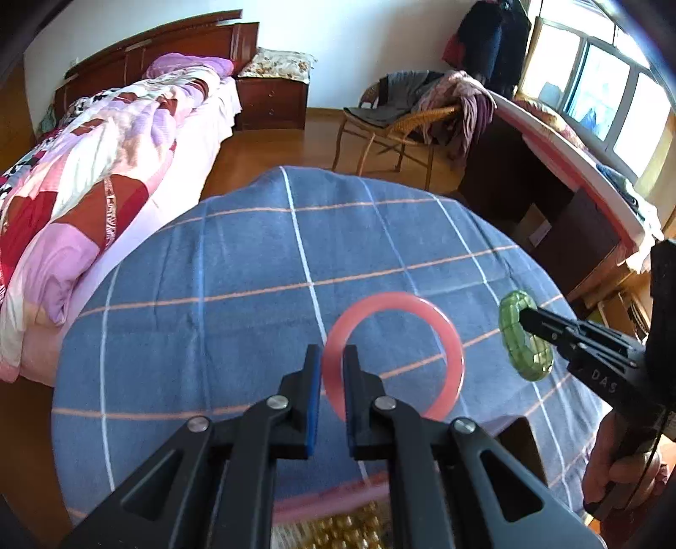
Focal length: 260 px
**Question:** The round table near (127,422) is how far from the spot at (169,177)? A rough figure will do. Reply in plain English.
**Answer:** 71 cm or so.

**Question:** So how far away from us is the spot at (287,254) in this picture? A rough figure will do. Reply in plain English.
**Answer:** I'd estimate 22 cm.

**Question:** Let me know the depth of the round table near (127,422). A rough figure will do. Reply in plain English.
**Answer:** Estimated at 12 cm.

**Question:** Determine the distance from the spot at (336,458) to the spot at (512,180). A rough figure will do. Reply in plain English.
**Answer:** About 158 cm, straight-line.

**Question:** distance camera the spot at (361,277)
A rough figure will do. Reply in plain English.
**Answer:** 22 cm or so.

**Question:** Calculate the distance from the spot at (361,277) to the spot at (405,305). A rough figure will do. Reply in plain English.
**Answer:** My estimate is 9 cm.

